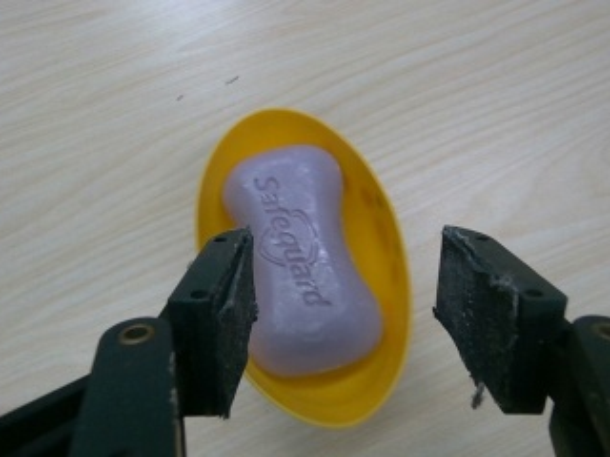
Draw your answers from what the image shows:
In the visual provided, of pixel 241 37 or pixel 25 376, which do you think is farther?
pixel 241 37

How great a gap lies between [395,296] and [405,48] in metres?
0.173

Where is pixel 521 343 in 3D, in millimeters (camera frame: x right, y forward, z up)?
(37, 70, -20)

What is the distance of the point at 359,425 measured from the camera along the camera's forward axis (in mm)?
182

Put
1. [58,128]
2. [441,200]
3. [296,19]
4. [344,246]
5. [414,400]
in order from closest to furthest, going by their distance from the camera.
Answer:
[344,246], [414,400], [441,200], [58,128], [296,19]

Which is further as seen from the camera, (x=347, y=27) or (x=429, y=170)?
(x=347, y=27)

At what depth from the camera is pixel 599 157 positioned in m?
0.223

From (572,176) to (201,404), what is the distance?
8.95 inches

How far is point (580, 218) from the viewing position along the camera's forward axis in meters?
0.211

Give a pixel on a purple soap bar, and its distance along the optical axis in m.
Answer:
(305, 258), 0.153 m

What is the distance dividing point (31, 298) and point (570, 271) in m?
0.272

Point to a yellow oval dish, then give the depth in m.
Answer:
(382, 229), 0.165 m

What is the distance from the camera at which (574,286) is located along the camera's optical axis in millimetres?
199

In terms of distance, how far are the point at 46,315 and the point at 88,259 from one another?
0.033 metres

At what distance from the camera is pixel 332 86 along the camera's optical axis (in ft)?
0.817

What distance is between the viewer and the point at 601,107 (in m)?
0.235

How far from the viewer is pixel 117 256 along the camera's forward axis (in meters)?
0.218

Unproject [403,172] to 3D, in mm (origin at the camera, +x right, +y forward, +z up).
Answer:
(54, 226, 31)

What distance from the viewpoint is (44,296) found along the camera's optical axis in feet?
0.695
